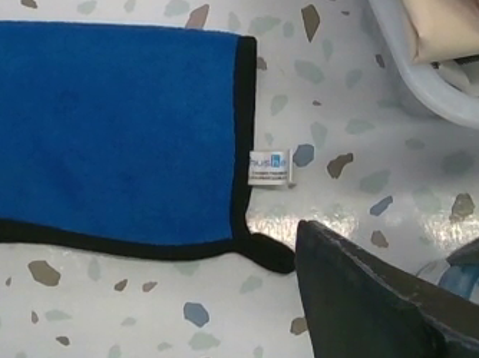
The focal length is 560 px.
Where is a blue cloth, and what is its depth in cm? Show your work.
Location: (83, 131)
Endpoints: (13, 240), (22, 24)
Apparent size = √((22 − 13)² + (240 − 24)²) = 216 px
Real size ≈ 14.0 cm
Distance = focal length × real size ÷ apparent size = 560 × 14.0 ÷ 216 = 36.3 cm
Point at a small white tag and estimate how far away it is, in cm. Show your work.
Location: (268, 169)
Endpoints: (250, 168), (291, 168)
Apparent size = 291 − 250 = 41 px
Real size ≈ 2.4 cm
Distance = focal length × real size ÷ apparent size = 560 × 2.4 ÷ 41 = 32.8 cm
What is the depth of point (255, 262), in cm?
32.2
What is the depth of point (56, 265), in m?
0.334
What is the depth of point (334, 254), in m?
0.117
